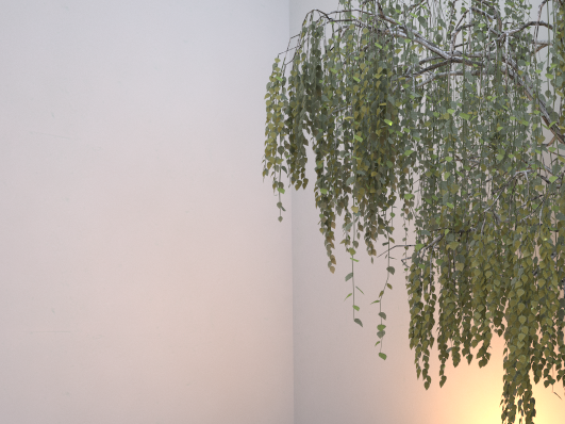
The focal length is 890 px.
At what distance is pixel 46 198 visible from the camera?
457 cm

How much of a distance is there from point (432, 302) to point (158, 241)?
232 cm

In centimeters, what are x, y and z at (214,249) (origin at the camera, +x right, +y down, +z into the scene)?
(-34, 21, 508)

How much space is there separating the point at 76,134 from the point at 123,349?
1.01m

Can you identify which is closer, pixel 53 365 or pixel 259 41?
pixel 53 365

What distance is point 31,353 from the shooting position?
4.41 metres

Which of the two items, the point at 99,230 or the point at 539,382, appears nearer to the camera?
the point at 539,382

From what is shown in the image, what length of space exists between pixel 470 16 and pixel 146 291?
100 inches

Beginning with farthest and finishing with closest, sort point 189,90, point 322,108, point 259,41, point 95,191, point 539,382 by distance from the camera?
point 259,41
point 189,90
point 95,191
point 539,382
point 322,108

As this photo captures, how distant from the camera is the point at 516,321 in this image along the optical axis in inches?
86.7

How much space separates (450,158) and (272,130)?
2.12 feet

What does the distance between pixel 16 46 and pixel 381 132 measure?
2335mm

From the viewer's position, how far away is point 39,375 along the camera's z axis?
174 inches

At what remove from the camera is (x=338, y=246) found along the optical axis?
16.8ft

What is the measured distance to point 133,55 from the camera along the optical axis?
496 cm

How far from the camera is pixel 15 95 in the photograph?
15.0ft

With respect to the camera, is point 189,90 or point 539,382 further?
point 189,90

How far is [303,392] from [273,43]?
199cm

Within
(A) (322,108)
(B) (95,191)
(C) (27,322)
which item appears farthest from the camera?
(B) (95,191)

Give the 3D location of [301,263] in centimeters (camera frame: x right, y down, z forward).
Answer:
(9, 29, 533)

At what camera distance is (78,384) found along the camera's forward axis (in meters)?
4.51

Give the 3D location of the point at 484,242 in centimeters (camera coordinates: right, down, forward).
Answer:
(51, 7, 239)

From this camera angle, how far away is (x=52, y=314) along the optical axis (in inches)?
177
